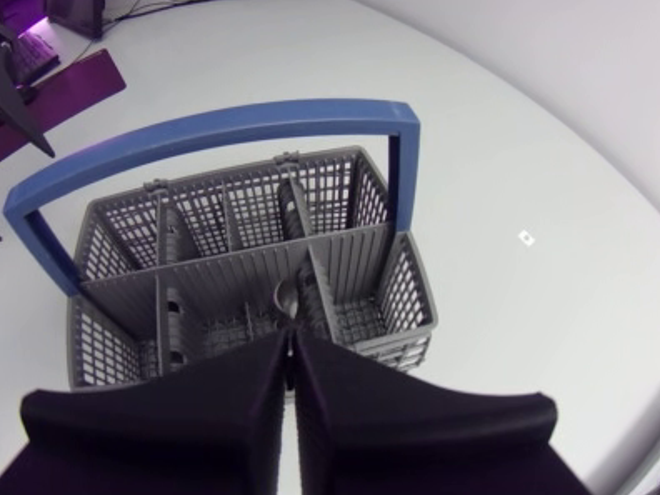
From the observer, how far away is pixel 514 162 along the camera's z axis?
447 mm

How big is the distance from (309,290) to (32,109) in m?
0.70

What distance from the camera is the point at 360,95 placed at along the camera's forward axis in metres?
0.51

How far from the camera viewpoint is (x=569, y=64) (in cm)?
45.1

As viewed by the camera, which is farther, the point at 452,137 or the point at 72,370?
the point at 452,137

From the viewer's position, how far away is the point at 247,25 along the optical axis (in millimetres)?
658

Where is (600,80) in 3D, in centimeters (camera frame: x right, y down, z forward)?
(41.2, -24.2, 41.9)

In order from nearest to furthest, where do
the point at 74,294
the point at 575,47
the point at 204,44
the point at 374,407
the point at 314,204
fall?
the point at 374,407 < the point at 74,294 < the point at 314,204 < the point at 575,47 < the point at 204,44

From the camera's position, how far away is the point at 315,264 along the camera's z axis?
0.23 meters

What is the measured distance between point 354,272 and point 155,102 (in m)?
0.44

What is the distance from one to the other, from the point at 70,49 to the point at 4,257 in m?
0.63

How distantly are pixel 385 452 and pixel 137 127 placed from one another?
559mm

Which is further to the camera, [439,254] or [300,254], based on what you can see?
[439,254]

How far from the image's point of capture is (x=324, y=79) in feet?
1.76

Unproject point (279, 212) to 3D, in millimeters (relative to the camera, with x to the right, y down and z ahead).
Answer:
(-39, -27, 288)

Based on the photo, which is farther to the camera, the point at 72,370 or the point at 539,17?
the point at 539,17

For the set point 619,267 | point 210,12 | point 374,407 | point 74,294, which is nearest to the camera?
point 374,407

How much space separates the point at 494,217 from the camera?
396 mm

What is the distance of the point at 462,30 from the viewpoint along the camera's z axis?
0.58 metres

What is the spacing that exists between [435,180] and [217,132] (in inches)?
12.98

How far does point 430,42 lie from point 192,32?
0.48m

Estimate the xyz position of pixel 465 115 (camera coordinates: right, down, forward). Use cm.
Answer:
(19.7, -18.6, 49.5)

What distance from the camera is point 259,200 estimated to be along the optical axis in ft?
0.94
